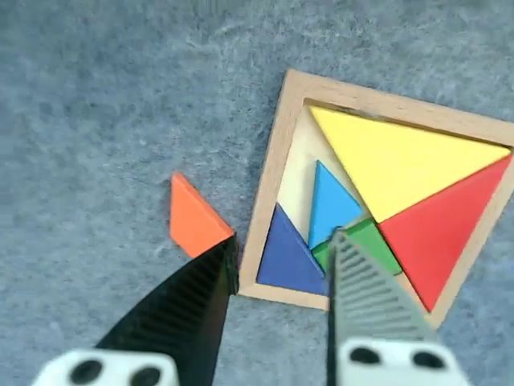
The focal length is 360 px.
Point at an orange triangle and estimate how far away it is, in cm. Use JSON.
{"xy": [193, 220], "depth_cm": 18.6}
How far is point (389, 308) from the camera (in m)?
0.09
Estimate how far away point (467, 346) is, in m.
0.23
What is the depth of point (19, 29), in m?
0.16
